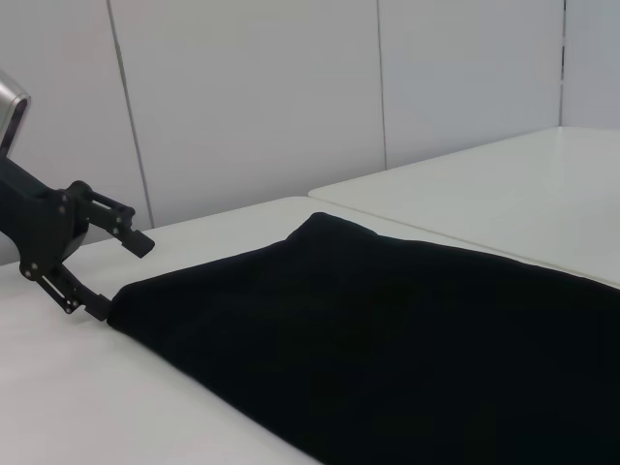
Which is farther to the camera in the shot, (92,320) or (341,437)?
(92,320)

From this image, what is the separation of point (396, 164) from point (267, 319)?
0.60 meters

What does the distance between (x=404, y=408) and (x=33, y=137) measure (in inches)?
23.32

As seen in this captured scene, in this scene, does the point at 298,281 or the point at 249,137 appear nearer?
the point at 298,281

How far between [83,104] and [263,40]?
0.26 m

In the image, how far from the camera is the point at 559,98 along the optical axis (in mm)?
1124

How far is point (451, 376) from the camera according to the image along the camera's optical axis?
1.181 ft

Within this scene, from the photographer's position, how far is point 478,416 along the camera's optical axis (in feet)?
1.05

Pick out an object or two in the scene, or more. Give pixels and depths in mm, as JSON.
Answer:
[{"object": "shirt", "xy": [387, 329], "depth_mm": 425}]

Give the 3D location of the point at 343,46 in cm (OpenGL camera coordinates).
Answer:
(4.2, 28.3, -88.8)

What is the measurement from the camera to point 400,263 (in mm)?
547

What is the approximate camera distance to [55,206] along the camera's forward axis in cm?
45.3

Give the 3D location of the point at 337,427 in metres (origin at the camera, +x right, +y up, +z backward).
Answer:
(0.012, -0.106, -0.324)

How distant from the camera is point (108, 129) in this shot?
2.488 ft

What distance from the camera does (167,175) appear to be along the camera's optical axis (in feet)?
2.66

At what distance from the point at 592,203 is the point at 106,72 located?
60.3 cm

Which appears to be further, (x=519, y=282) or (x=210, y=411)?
(x=519, y=282)

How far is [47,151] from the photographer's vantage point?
0.73 metres
